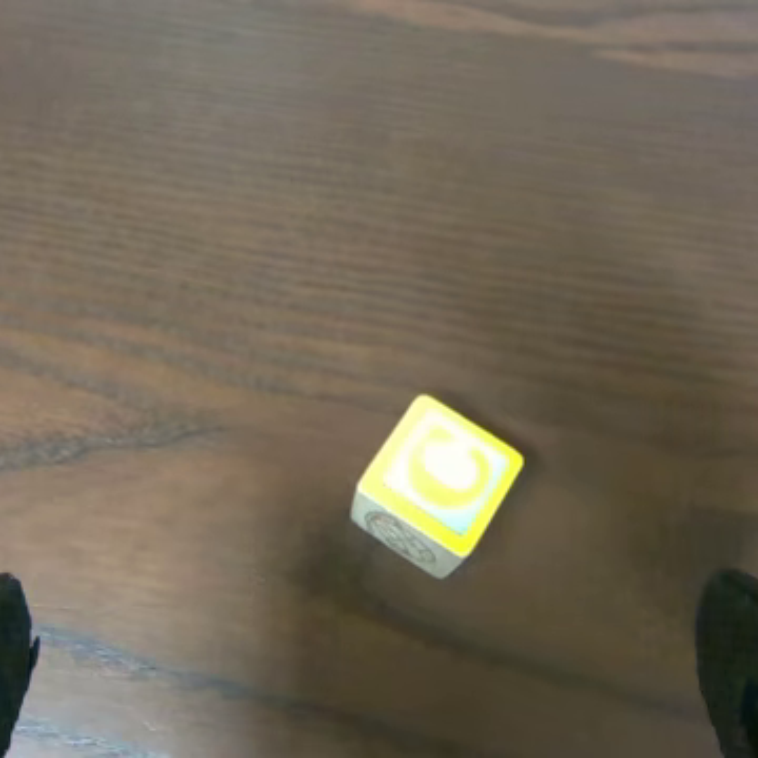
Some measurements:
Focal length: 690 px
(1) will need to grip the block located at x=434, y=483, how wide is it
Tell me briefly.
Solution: 29 mm wide.
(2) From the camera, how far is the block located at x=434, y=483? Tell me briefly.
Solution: Somewhere near 159 mm.
